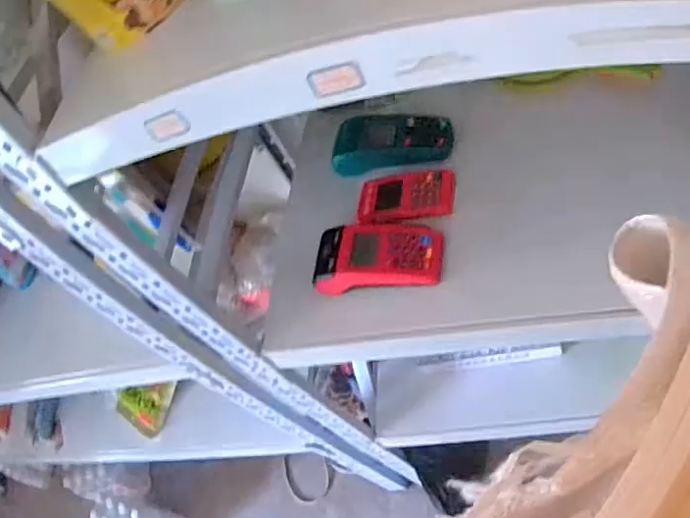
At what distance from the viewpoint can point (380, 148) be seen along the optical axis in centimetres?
84.1

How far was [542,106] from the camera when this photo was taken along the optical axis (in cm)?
81.3

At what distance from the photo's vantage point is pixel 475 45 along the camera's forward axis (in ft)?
1.18

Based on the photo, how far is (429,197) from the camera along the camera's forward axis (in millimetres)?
786

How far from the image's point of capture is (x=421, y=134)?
83.1 cm

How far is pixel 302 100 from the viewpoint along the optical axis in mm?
402

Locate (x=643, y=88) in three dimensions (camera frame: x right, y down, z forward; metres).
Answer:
(0.412, -0.264, 0.777)

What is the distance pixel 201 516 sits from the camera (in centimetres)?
159.2

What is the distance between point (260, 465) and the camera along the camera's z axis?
162.6 cm

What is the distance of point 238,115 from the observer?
1.375 feet
